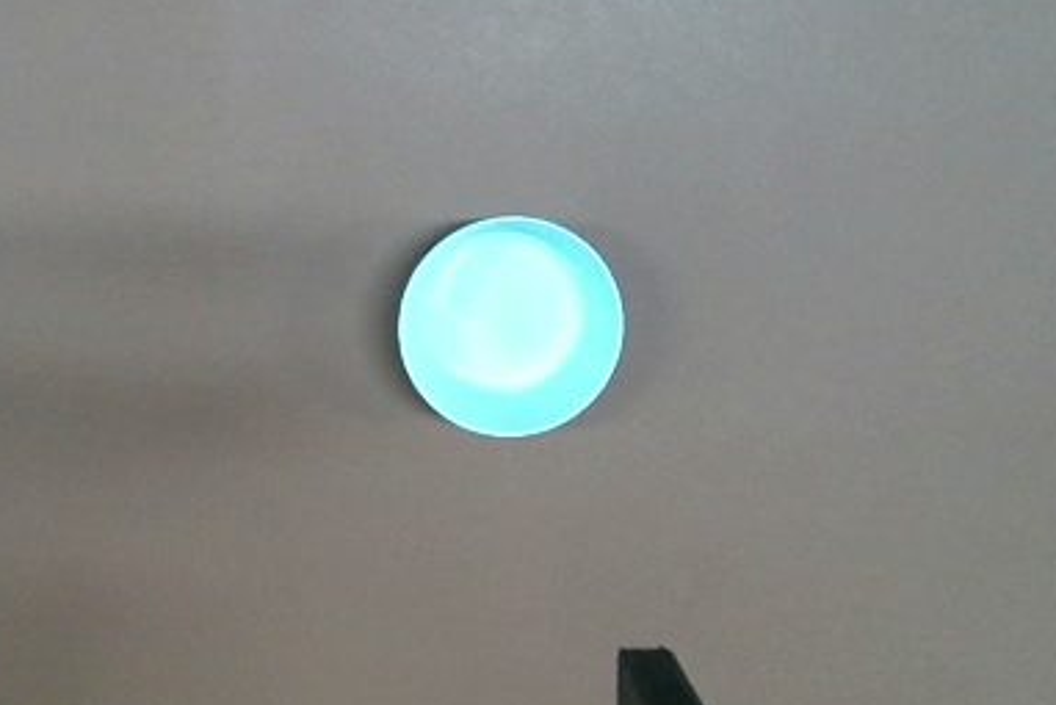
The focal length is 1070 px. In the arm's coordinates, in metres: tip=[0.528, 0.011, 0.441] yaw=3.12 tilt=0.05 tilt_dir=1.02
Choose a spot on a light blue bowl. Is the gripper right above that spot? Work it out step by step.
Light blue bowl: at (512, 319)
Where the gripper would land: (366, 262)
Offset right in the picture: about 0.082 m
Offset up in the picture: about -0.031 m
Picture right, in the arm's axes = (cos(yaw), sin(yaw)) = (cos(3.12), sin(3.12)) = (-1.000, 0.022)
Picture up, in the arm's axes = (-sin(yaw), cos(yaw)) = (-0.022, -1.000)
Move = offset right * picture right + offset up * picture up = 0.082 * (-1.000, 0.022) + (-0.031) * (-0.022, -1.000) = (-0.081, 0.033) m
Target = tip + move = (0.528, 0.011) + (-0.081, 0.033) = (0.447, 0.044) m
Distance to move = sqrt((-0.081)^2 + 0.033^2) = 0.087 m
Lined up (within 0.02 m)? 0.087 >= 0.02, so no
